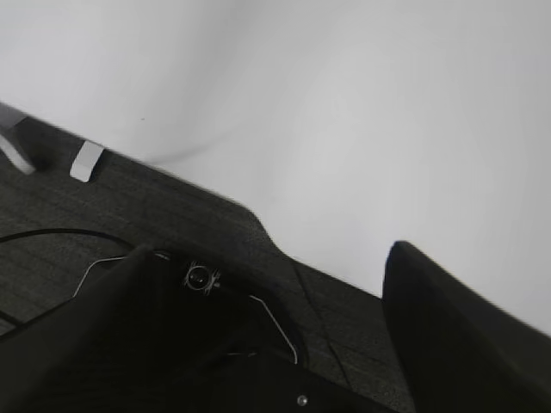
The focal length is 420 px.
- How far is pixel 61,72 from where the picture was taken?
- Around 16.4 inches
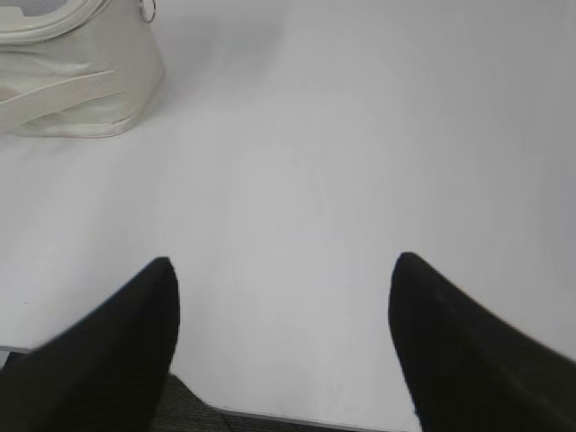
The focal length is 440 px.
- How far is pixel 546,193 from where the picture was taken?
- Around 15.1 inches
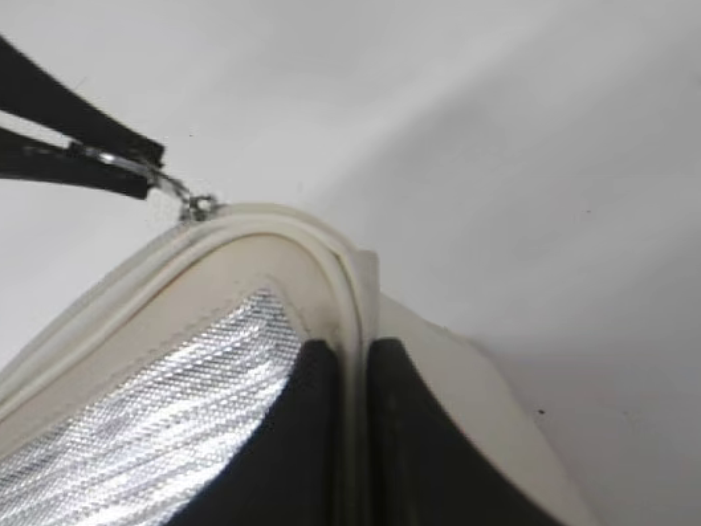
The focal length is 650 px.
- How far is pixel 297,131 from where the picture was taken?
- Around 11.2 inches
